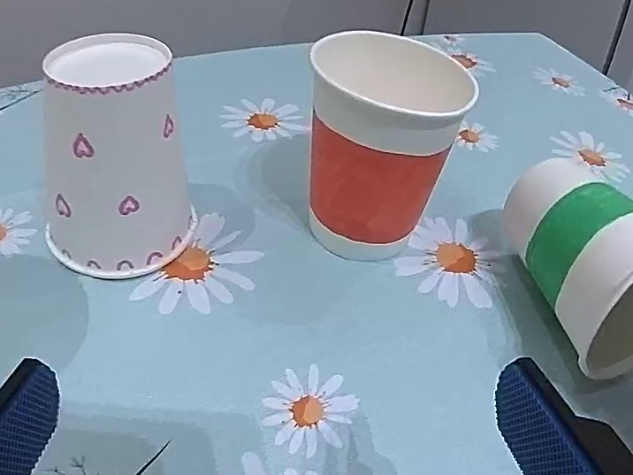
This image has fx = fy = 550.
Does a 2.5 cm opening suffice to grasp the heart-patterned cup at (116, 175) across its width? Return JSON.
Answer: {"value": false}
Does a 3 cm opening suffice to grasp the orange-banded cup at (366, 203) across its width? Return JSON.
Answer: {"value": false}
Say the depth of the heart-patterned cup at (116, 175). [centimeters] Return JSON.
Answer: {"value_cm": 21.1}
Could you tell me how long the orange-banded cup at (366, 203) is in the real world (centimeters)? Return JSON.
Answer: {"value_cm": 10.4}
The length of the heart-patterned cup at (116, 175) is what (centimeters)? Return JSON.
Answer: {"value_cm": 10.7}
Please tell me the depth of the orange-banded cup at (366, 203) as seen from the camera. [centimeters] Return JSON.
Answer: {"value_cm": 23.4}
